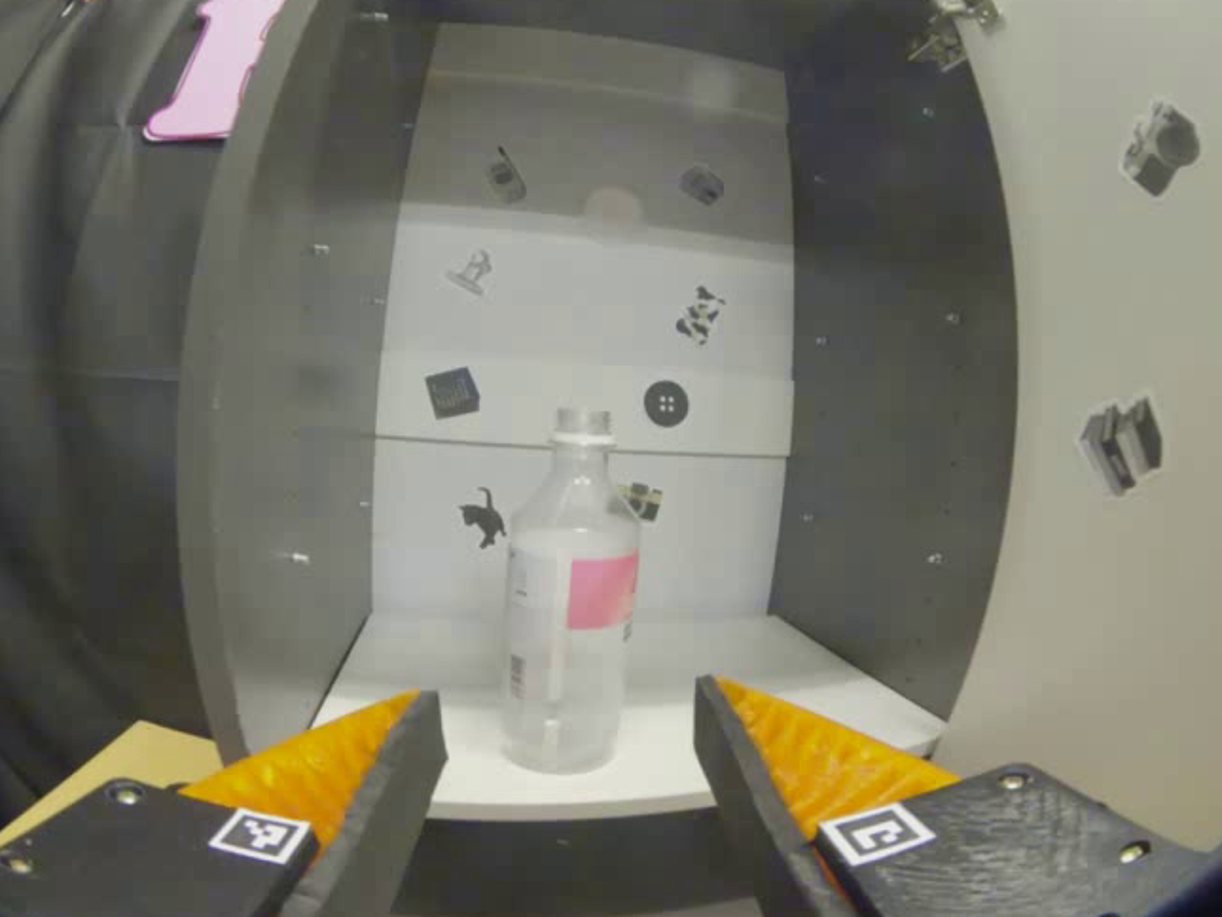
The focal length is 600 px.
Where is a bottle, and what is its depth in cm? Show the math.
Pixel: (576, 525)
Opposite edges: (509, 588), (634, 592)
Size in the image = sqrt((634 - 509)^2 + (592 - 588)^2) = 125 px
Actual size: about 5.3 cm
Depth = focal length * actual size / size in the image = 600 * 5.3 / 125 = 25.4 cm
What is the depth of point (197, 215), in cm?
61.2
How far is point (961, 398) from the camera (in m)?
0.30
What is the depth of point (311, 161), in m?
0.23
